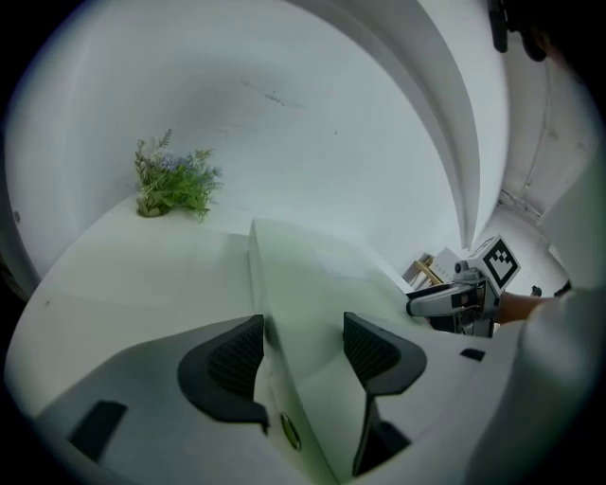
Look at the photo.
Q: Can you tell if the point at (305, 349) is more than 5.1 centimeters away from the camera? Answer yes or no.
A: Yes.
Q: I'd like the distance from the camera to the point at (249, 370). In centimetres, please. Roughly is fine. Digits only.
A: 7
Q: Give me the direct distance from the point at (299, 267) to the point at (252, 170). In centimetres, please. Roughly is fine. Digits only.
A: 29
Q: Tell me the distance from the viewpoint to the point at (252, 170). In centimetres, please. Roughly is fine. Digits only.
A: 31
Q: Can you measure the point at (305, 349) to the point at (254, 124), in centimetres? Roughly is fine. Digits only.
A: 39
